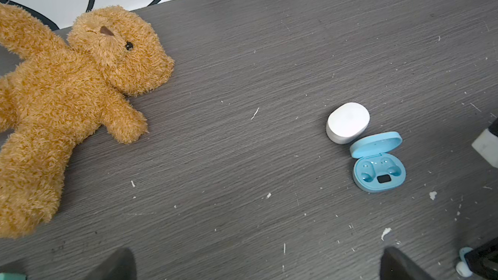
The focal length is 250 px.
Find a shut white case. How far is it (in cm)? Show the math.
Location: (348, 122)
Endpoints: (328, 137), (366, 108)
Apparent span = sqrt((366 - 328)^2 + (137 - 108)^2) = 48 px
Physical span ≈ 6.3 cm
Depth = focal length * physical span / apparent span = 250 * 6.3 / 48 = 32.8 cm
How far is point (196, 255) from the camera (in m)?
0.283
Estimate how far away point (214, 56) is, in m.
0.452
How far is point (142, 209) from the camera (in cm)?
31.4
